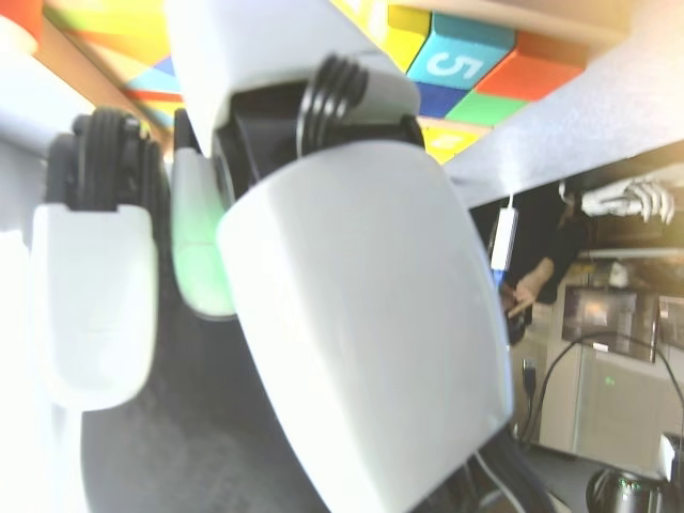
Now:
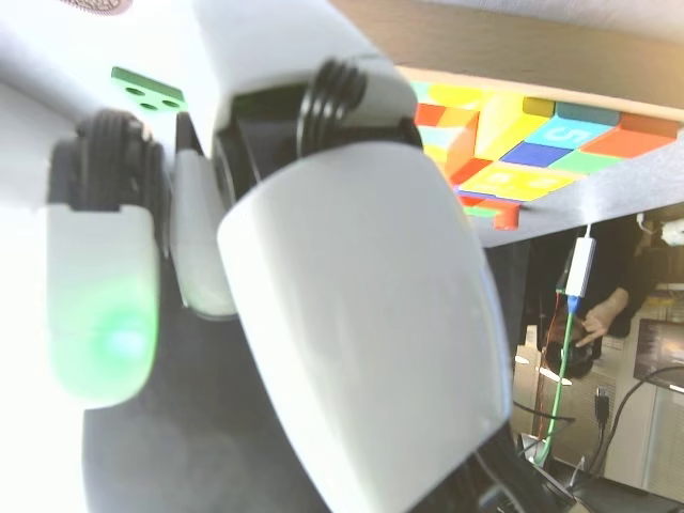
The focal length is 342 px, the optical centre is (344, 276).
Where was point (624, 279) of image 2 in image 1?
[549, 249]
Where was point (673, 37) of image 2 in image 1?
out of view
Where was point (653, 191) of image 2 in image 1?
[569, 155]
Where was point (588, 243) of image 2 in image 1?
[511, 214]
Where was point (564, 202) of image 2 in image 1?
[483, 170]
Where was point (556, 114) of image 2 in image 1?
[433, 31]
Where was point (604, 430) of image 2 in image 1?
[532, 400]
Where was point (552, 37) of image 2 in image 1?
out of view
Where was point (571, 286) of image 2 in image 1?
[495, 260]
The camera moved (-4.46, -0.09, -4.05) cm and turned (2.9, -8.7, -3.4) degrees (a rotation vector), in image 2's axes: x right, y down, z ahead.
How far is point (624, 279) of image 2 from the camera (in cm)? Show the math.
Same point in image 1: (549, 249)
Lens distortion: too large to triangulate
Estimated depth ≈ 119.5 cm
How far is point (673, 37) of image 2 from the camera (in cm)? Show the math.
Same point in image 1: out of view, so can't triangulate
Estimated depth ≈ 12.9 cm
